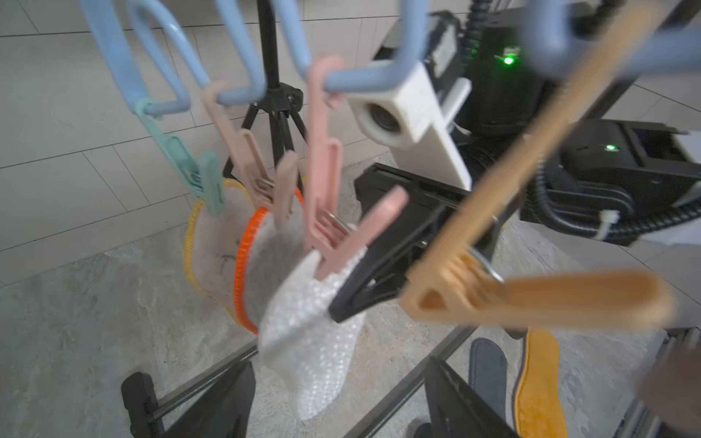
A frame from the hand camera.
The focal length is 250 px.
**what is distance of point [78, 344] to the camera
Tell me briefly.**
I'd say 14.6 in.

**what is distance of point [85, 325] to the camera
Tell me briefly.**
I'd say 15.2 in.

**what is distance of point [100, 101] to the camera
Tell me briefly.**
I'd say 14.4 in.

**what is distance of point [117, 360] to the camera
Tell me briefly.**
I'd say 14.4 in.

